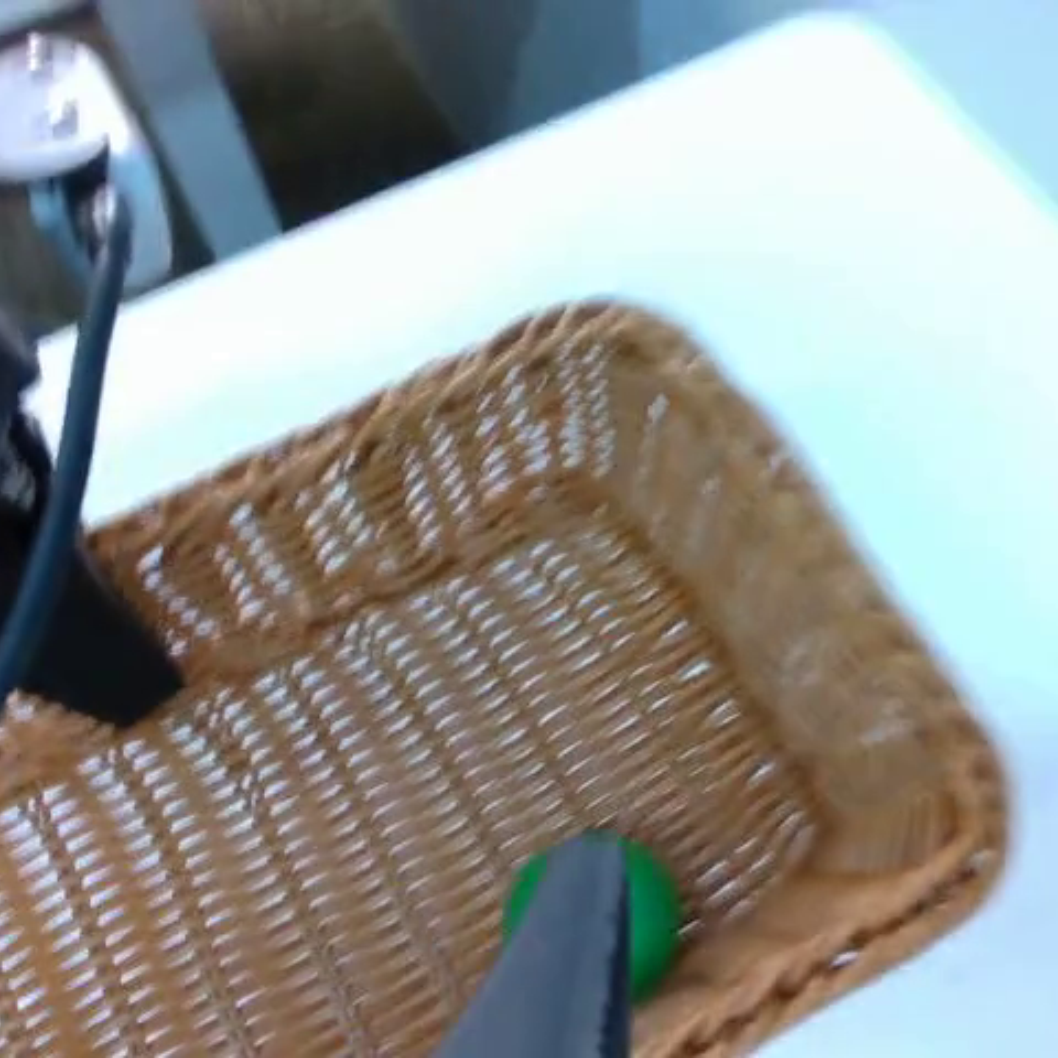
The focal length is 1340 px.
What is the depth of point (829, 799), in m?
0.52
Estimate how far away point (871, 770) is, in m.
0.48
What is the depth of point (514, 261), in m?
0.71
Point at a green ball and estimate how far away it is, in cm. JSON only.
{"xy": [653, 898], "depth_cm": 47.1}
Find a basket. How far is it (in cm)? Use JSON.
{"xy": [536, 600], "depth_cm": 59.7}
